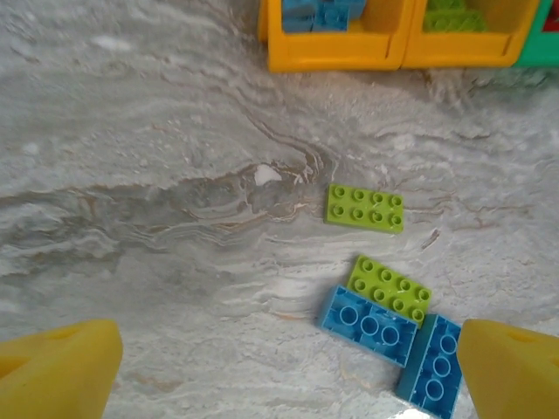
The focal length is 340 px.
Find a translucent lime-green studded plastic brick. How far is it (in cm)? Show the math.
Pixel: (376, 281)
Opposite edges: (353, 269), (427, 309)
Span in the image = sqrt((427 - 353)^2 + (309 - 269)^2) = 84 px
True span ≈ 6.4 cm
Depth = focal length * true span / span in the image = 340 * 6.4 / 84 = 25.9 cm
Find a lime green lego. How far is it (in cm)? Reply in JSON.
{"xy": [441, 21], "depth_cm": 33.0}
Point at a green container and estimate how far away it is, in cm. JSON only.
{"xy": [540, 51], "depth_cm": 32.5}
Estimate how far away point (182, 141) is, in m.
0.279
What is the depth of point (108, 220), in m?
0.251
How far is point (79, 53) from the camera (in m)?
0.289
